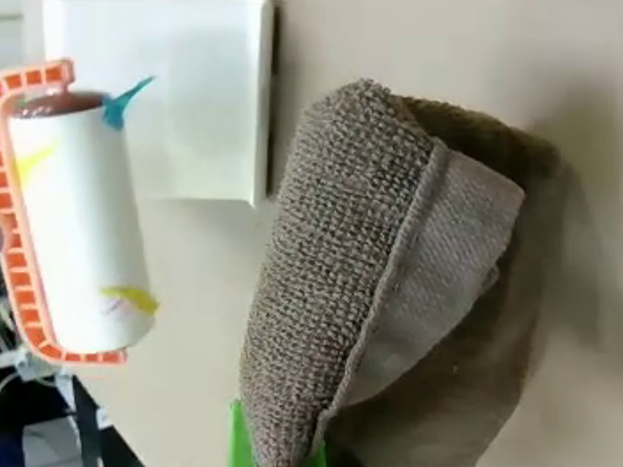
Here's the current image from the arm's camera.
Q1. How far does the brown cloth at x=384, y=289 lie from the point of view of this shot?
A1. The brown cloth at x=384, y=289 appears at a camera distance of 11.4 centimeters.

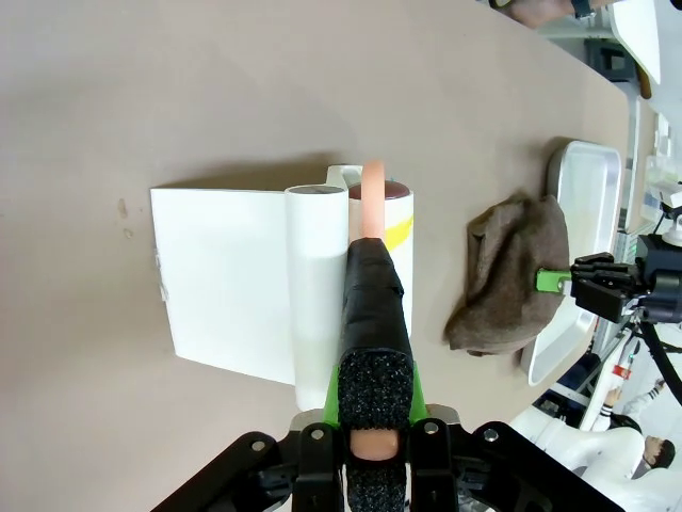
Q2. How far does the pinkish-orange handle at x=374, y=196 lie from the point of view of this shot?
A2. The pinkish-orange handle at x=374, y=196 appears at a camera distance of 17.2 centimeters.

